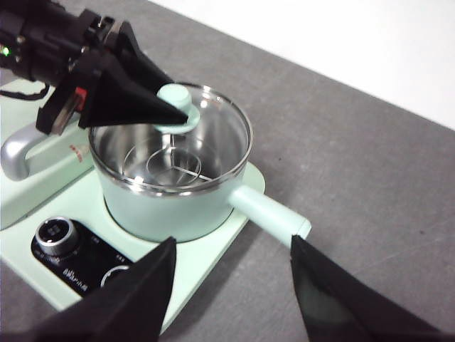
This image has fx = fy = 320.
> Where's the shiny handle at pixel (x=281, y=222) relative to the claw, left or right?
right
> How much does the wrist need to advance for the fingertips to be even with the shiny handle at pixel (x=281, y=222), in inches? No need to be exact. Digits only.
6
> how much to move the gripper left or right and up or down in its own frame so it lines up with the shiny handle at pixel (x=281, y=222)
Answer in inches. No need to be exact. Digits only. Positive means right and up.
[2, -3]
